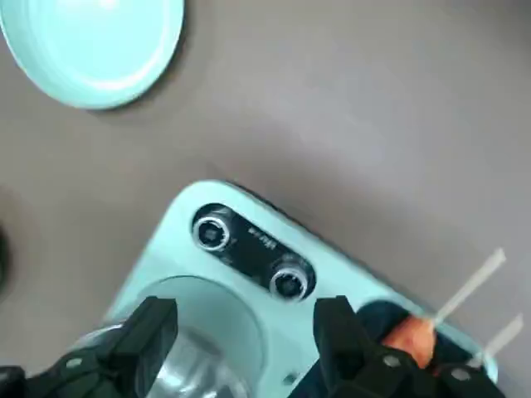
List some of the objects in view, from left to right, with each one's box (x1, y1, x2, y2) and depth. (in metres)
mint green plate: [0, 0, 184, 109]; 0.347 m
black round object: [0, 228, 9, 289]; 0.407 m
shiny metal pot: [74, 277, 264, 398]; 0.238 m
black round object: [192, 211, 231, 251]; 0.291 m
black round object: [275, 274, 304, 299]; 0.288 m
black round object: [357, 300, 472, 371]; 0.304 m
orange food skewer: [382, 249, 506, 369]; 0.287 m
orange food skewer: [467, 313, 524, 368]; 0.347 m

